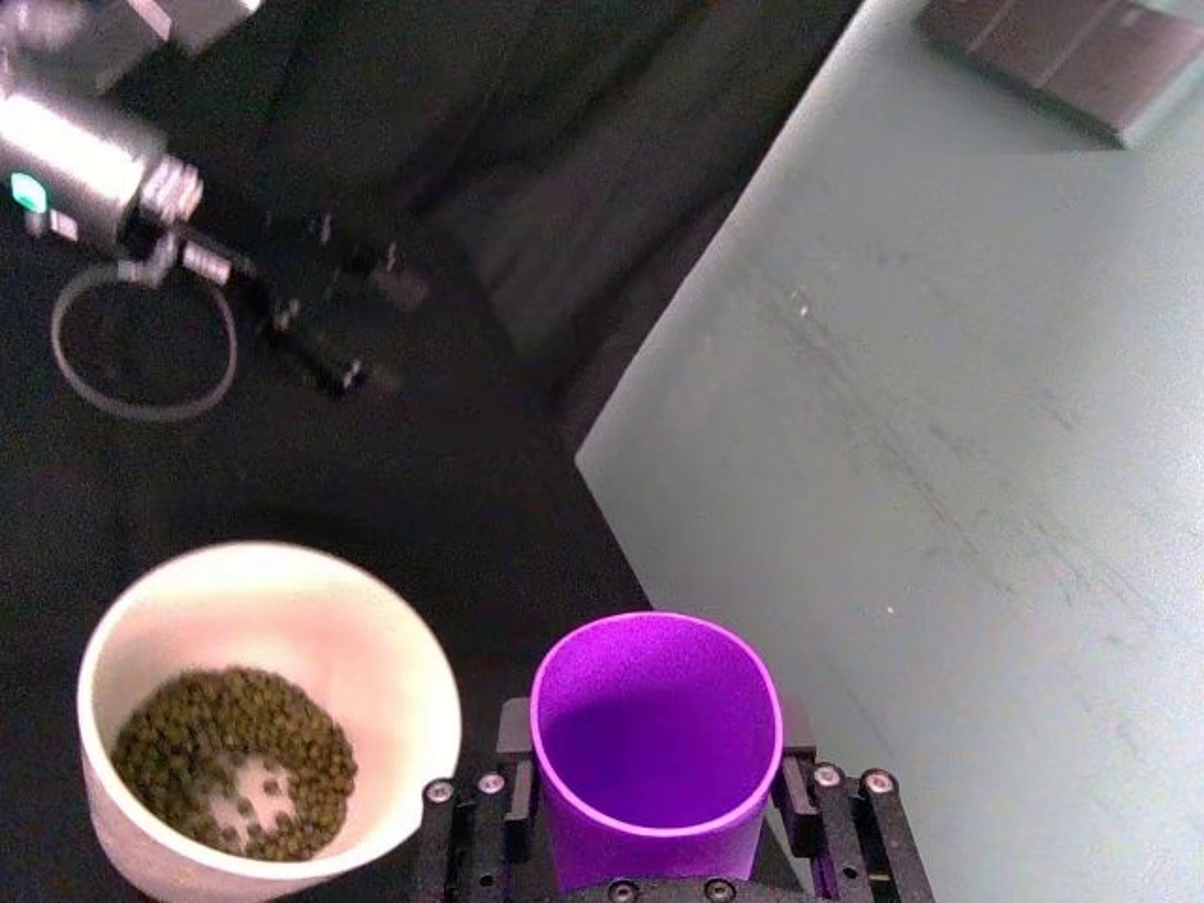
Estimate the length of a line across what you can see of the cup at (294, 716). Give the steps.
Real size ≈ 13.1 cm
Edge pixels: (82, 740), (457, 699)
Size in the image = √((457 − 82)² + (740 − 699)²) = 377 px
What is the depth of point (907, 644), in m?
0.709
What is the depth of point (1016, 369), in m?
0.676
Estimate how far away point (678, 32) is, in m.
0.813
